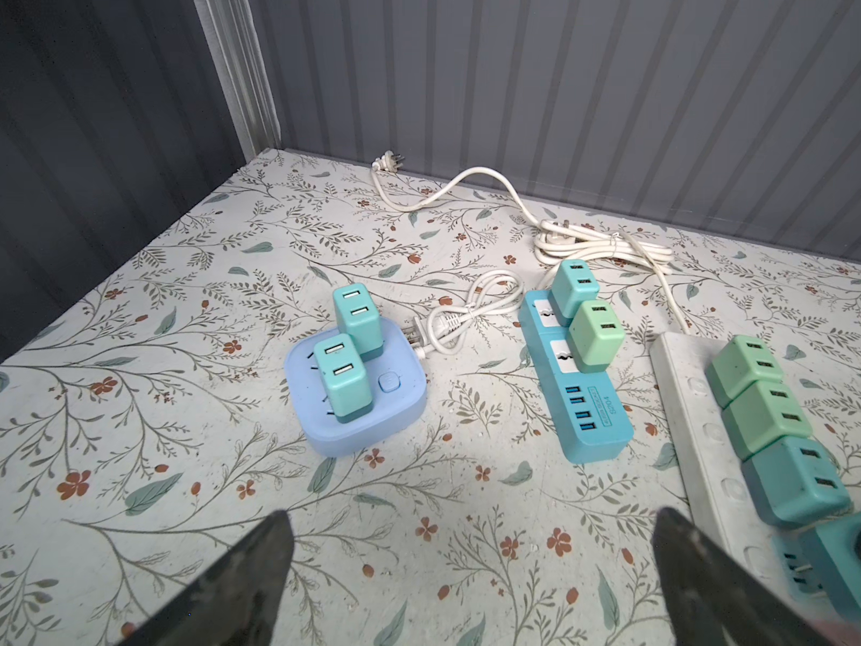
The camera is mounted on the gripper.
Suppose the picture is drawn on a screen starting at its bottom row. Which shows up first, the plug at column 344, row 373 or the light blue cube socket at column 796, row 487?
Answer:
the light blue cube socket
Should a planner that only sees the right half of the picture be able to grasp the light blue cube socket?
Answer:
yes
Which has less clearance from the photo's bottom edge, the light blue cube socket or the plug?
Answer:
the light blue cube socket
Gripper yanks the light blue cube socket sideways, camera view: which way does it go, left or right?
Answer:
left
